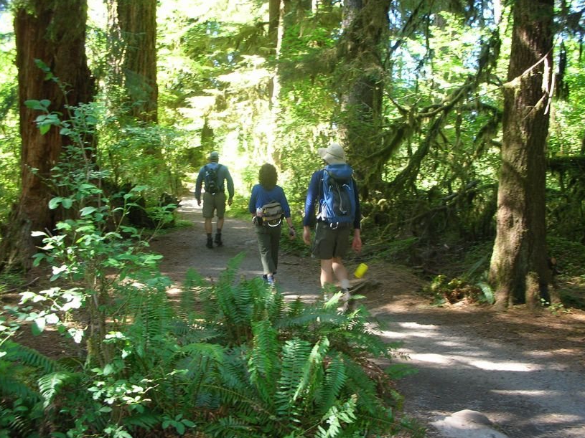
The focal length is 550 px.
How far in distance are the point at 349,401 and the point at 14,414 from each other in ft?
7.56

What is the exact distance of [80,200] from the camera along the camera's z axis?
4.20m

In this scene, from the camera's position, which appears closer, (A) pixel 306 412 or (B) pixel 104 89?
(A) pixel 306 412

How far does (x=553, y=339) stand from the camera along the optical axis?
6.91 metres

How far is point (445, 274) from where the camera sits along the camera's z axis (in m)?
10.3

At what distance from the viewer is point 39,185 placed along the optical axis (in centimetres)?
922

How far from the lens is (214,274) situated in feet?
33.2

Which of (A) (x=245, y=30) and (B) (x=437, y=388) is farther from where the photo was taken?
(A) (x=245, y=30)

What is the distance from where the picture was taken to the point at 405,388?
5.47 m

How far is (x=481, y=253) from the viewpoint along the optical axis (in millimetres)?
10550

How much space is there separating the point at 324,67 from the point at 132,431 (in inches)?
416

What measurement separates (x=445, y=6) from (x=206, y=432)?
933 centimetres

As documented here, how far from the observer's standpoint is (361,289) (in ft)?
30.9

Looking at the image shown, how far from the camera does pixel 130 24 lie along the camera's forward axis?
14.8m

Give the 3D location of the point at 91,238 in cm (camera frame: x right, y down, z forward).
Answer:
(-137, 13, 375)

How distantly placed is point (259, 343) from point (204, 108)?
19.6 meters

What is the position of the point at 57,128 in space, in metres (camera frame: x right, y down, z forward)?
(-3.90, -1.50, 9.13)

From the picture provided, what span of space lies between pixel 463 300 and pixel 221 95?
1669 centimetres

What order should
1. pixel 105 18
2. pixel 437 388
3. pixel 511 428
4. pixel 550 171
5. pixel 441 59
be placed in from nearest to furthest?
pixel 511 428
pixel 437 388
pixel 550 171
pixel 105 18
pixel 441 59

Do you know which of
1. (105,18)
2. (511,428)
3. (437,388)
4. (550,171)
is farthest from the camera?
(105,18)

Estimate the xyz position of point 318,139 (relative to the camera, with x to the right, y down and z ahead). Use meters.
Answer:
(0.65, -2.01, 13.83)

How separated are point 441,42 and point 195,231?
11.6 m

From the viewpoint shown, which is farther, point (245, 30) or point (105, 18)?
point (245, 30)
